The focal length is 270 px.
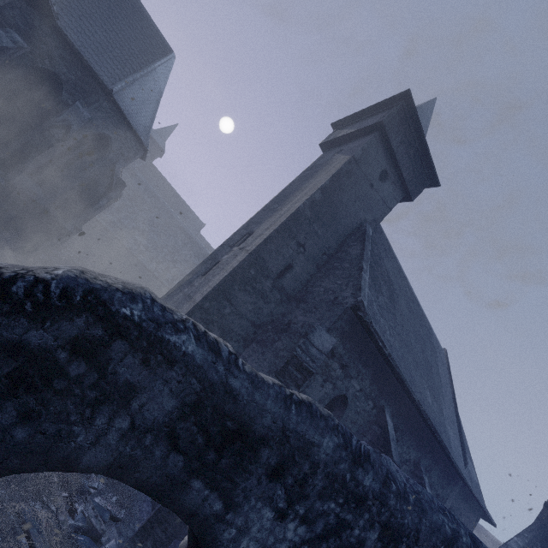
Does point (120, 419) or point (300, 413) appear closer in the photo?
point (120, 419)

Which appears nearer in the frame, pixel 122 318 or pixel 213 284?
pixel 122 318

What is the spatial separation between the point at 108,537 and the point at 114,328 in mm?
5618

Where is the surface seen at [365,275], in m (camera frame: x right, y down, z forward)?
(3.00, 0.04, 9.00)

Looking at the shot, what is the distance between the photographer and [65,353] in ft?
6.08

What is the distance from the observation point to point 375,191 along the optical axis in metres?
11.3

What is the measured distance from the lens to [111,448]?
2012mm

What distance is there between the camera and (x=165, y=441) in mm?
2182

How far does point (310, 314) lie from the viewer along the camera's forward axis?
878 centimetres

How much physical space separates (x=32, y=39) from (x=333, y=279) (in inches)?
550

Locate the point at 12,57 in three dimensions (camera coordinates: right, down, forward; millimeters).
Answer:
(-9405, -7773, 9852)

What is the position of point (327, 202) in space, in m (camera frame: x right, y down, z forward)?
(1.99, -2.65, 10.17)

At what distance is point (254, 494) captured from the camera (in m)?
2.60

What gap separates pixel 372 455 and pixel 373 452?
22cm

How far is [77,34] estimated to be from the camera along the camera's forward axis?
1055 cm

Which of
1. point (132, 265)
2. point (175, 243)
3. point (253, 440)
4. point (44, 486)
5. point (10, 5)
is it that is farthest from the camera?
point (175, 243)

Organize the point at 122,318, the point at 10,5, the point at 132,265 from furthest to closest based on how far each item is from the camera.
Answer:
1. the point at 132,265
2. the point at 10,5
3. the point at 122,318

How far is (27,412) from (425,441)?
13.9m

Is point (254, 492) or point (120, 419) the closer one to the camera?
point (120, 419)

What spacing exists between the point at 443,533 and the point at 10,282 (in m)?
6.19

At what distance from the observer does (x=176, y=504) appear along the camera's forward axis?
2275mm

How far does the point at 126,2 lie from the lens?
12.9 m

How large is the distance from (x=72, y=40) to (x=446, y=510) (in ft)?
57.4
